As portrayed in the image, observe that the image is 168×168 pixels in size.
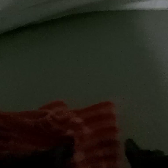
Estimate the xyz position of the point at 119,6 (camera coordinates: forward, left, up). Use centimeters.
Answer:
(38.7, -8.6, 20.2)

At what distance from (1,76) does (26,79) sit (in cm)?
7.9

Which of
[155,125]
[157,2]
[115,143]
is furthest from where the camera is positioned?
[157,2]

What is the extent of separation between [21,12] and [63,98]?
0.29 m

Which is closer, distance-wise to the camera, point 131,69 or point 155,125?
point 155,125

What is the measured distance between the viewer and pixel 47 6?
37.9cm

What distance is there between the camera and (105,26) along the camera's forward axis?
370 mm

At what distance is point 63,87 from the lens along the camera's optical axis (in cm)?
26.9

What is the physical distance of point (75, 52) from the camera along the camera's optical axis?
12.82 inches

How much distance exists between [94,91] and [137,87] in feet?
0.21

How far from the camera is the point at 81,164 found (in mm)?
151

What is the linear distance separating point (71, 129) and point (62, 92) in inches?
3.98

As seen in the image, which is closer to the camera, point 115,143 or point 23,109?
point 115,143

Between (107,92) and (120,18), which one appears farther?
(120,18)

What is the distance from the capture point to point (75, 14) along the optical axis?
434 mm

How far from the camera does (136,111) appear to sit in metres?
0.21

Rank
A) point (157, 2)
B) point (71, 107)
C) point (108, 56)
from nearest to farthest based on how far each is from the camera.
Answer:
1. point (71, 107)
2. point (108, 56)
3. point (157, 2)

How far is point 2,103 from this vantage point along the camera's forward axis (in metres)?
0.28

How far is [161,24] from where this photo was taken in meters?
0.34

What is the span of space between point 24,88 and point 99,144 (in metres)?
0.19

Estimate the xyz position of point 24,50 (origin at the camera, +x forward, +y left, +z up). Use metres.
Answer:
(0.374, 0.143, 0.082)

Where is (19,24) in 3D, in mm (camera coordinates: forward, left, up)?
(423, 184, 171)

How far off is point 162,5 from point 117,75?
0.27 m
